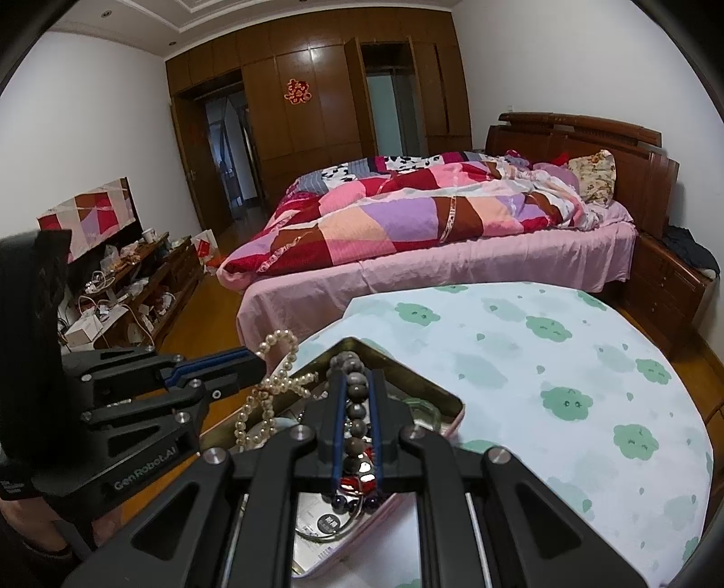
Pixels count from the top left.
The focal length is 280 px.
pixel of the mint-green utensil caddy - Not in this picture
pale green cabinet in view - False
cloud-print cloth visible - True
open metal tin (x, y) - <410, 373>
d(the surface at <433, 143>, the patchwork quilt at <407, 217>) - 2.71 metres
cluttered low cabinet (x, y) - <136, 290>
